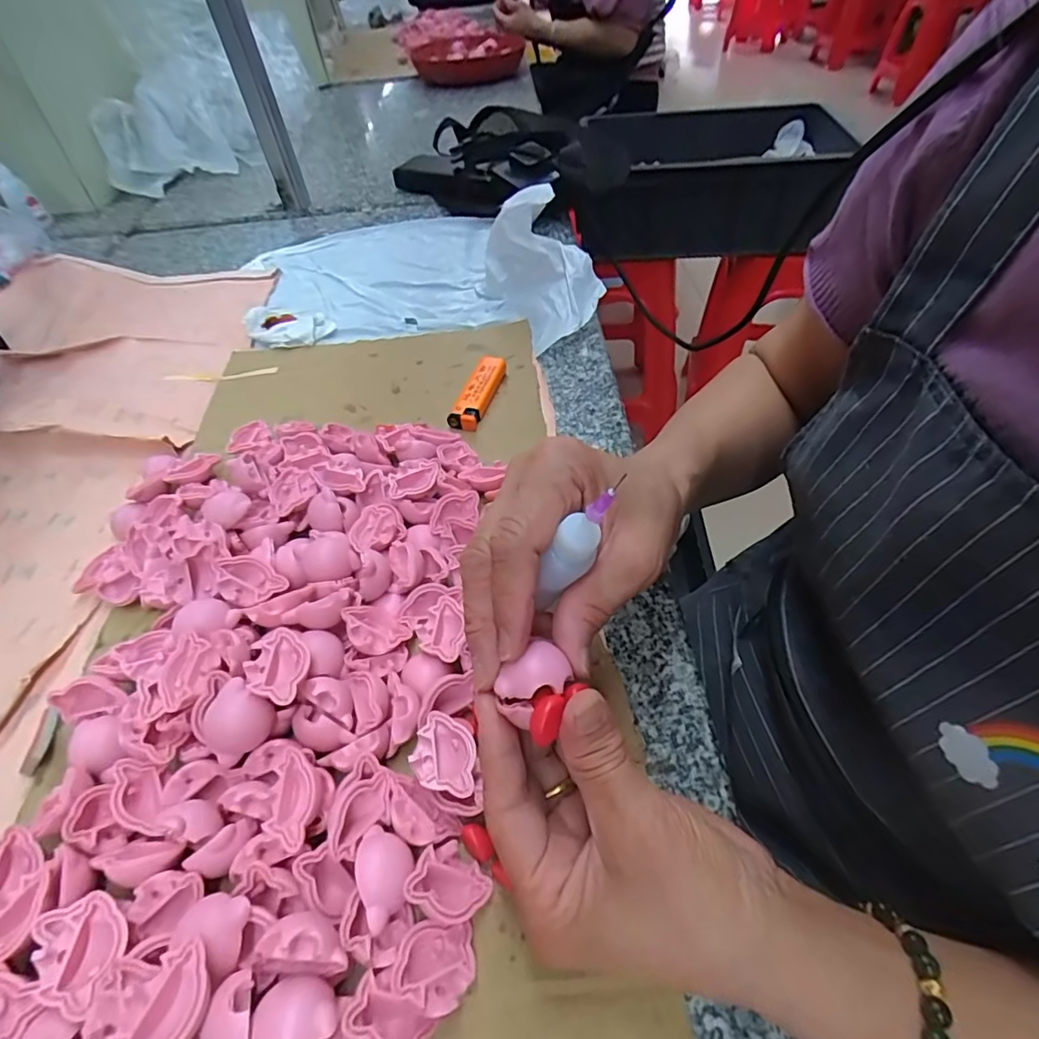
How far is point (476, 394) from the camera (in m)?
0.432
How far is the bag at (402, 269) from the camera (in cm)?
57.0
